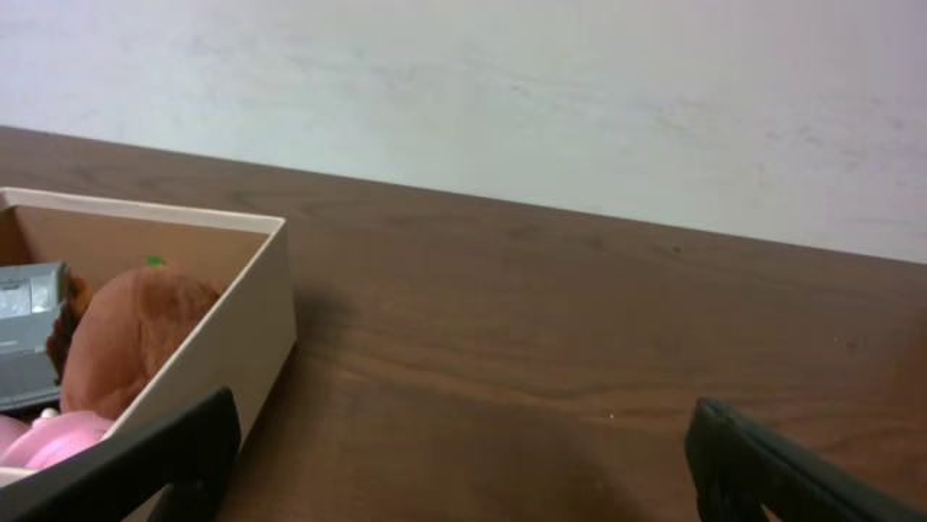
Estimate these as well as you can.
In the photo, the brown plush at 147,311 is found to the left of the gripper.
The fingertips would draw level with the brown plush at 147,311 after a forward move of 124 mm.
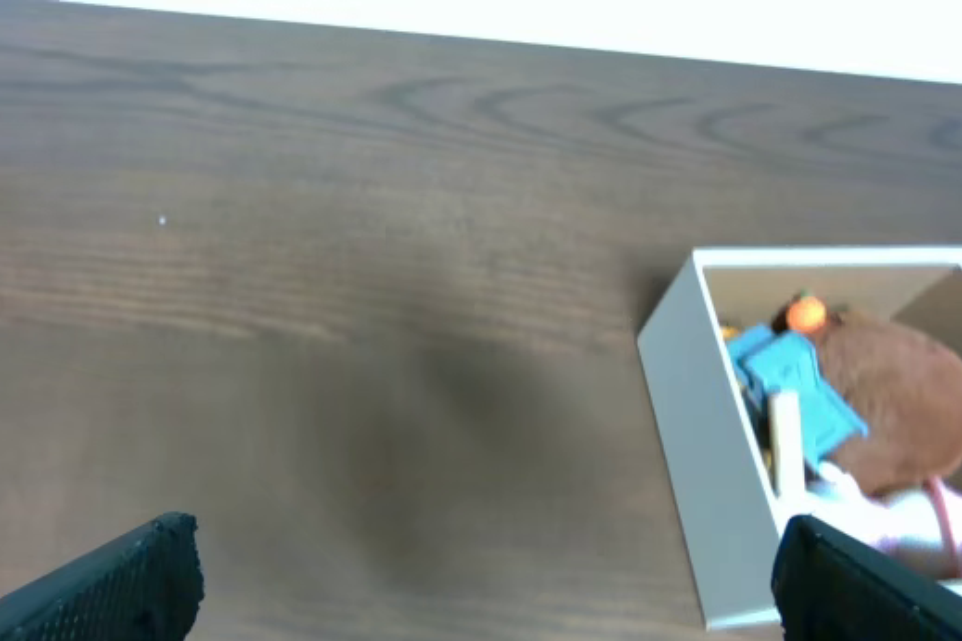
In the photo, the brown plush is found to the right of the gripper.
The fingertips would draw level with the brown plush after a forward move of 215 mm.
